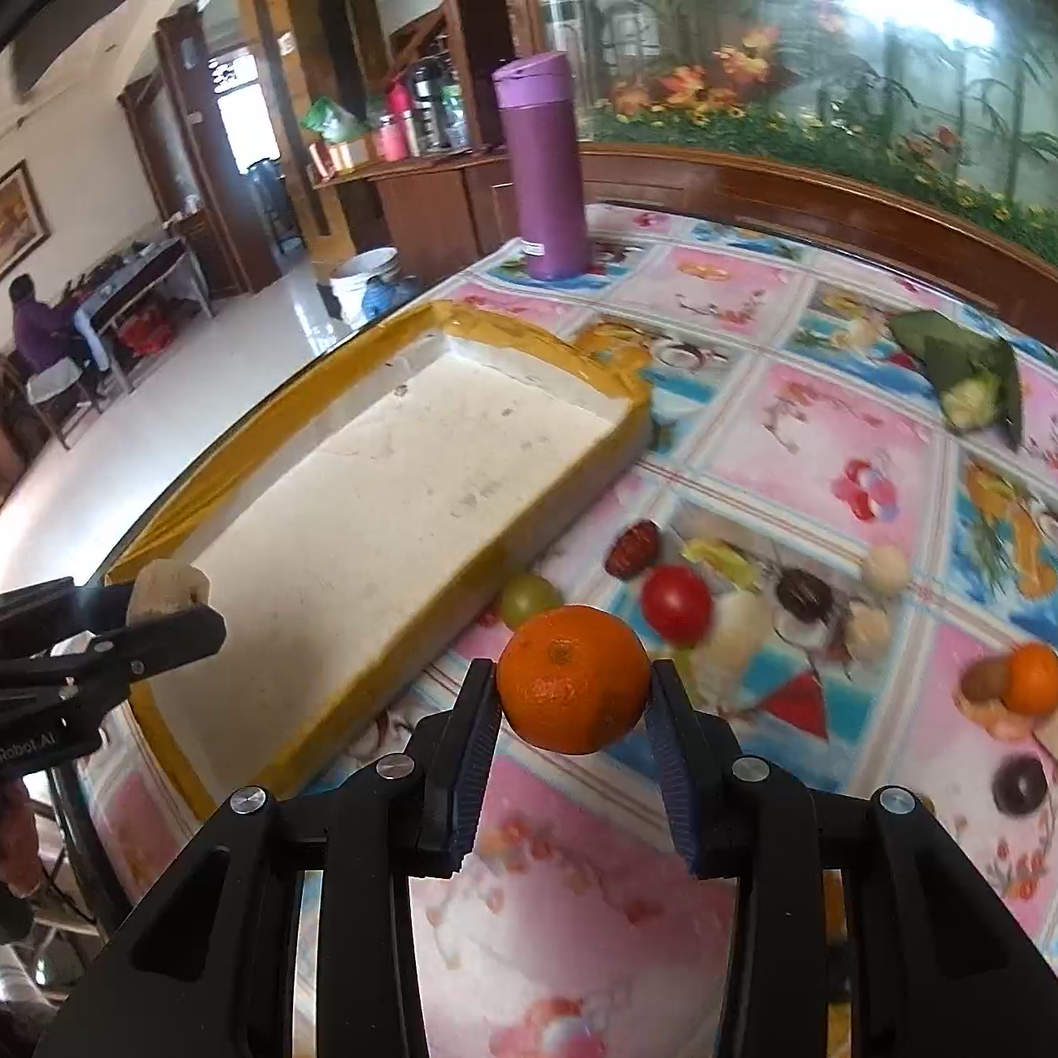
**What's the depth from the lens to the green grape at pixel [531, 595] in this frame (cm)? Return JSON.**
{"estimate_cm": 20}

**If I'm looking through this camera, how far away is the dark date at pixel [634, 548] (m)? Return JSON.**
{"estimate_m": 0.22}

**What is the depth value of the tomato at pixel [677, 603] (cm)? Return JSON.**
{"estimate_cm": 19}

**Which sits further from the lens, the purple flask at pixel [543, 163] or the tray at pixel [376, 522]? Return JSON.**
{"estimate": "purple flask"}

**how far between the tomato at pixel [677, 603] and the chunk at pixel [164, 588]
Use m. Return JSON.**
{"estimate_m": 0.20}

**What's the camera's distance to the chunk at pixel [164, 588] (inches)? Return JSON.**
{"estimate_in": 5}

